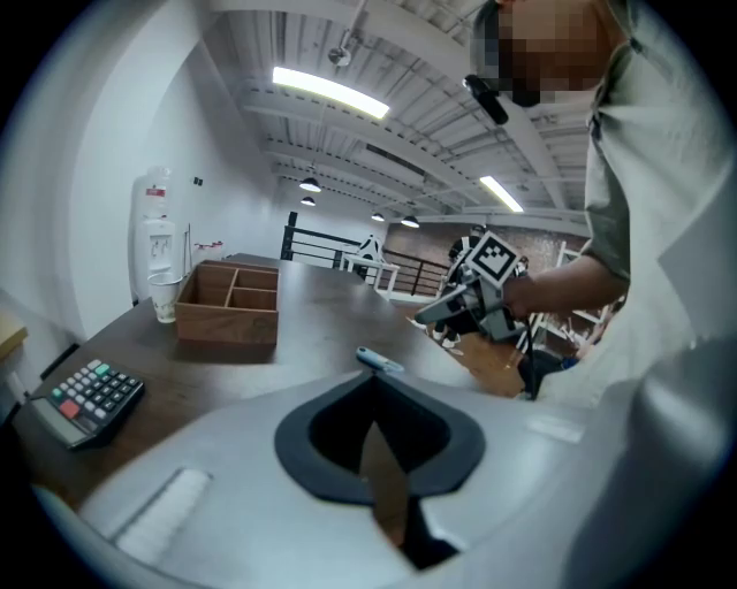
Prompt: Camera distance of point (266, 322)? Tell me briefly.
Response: I'd estimate 29.4 cm.

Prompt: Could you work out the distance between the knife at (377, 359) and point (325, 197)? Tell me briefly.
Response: It's about 595.0 cm.

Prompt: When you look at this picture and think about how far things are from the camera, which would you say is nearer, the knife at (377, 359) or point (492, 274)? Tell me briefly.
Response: That's point (492, 274).

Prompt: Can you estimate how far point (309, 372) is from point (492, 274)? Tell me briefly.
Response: I'd say 32.6 cm.

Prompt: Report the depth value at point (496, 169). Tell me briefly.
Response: Depth: 240.8 cm.

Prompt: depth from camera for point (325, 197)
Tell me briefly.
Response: Looks like 514.8 cm.

